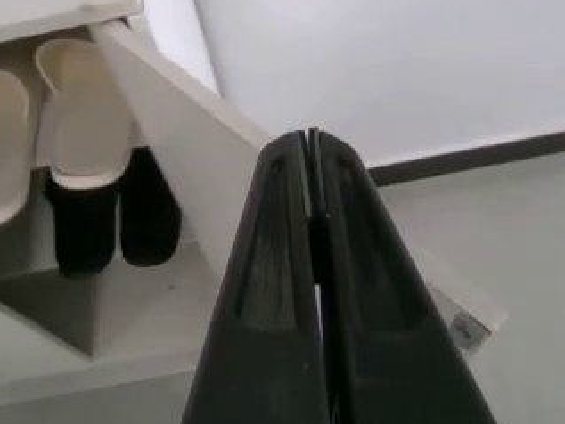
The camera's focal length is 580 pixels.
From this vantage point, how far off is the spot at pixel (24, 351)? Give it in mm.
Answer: 883
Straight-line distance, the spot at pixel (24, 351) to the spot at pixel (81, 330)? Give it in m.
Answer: 0.179
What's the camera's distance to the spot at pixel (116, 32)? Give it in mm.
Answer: 338
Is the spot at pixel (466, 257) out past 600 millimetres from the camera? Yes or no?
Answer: yes
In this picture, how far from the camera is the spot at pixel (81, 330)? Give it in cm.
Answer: 106.0
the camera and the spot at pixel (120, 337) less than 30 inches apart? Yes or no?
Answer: no
